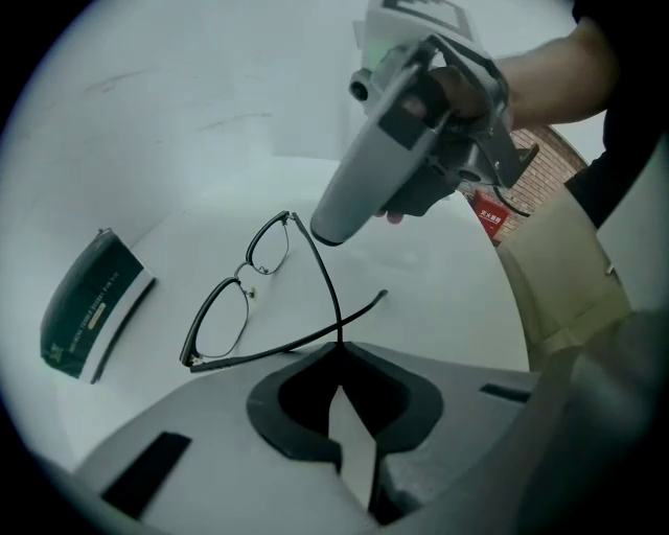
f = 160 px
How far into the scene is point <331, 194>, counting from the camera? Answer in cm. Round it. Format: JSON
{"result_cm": 8}
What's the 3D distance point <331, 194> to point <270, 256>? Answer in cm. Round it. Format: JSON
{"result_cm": 12}
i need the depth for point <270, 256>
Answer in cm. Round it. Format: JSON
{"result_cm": 17}
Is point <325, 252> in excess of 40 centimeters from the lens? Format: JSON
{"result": false}
